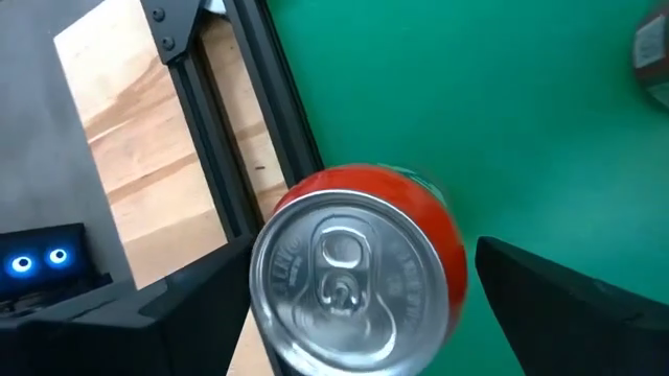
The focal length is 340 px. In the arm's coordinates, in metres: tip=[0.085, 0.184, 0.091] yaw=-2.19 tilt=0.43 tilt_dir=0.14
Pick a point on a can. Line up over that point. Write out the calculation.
Can: pixel (359, 281)
Going straight down, the gripper lands at: (368, 250)
Gap right in the picture ≈ 0.003 m
Gap up in the picture ≈ -0.001 m
Picture right, in the arm's axes = (cos(yaw), sin(yaw)) = (cos(-2.19), sin(-2.19)) = (-0.580, -0.814)
Picture up, in the arm's axes = (-sin(yaw), cos(yaw)) = (0.814, -0.580)
Move = gap right × picture right + gap up × picture up = 0.003 × (-0.580, -0.814) + (-0.001) × (0.814, -0.580) = (-0.003, -0.002) m
New position = tip + move = (0.085, 0.184) + (-0.003, -0.002) = (0.082, 0.182) m
Length of the move = √((-0.003)² + (-0.002)²) = 0.004 m
Lined up before moving (within 0.02 m)? 0.004 < 0.02, so yes
